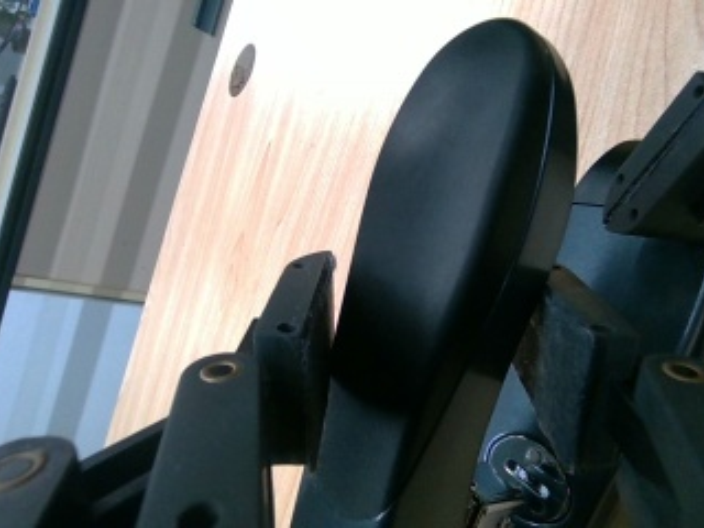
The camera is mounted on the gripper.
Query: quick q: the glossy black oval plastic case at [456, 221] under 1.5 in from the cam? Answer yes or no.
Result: no
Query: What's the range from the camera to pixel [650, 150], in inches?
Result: 4.2 in
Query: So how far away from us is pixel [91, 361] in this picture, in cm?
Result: 137.6 cm
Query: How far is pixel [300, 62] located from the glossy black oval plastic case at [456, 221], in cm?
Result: 31.8 cm
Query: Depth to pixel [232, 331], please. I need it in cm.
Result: 35.3 cm
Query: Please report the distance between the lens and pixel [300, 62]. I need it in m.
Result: 0.349 m
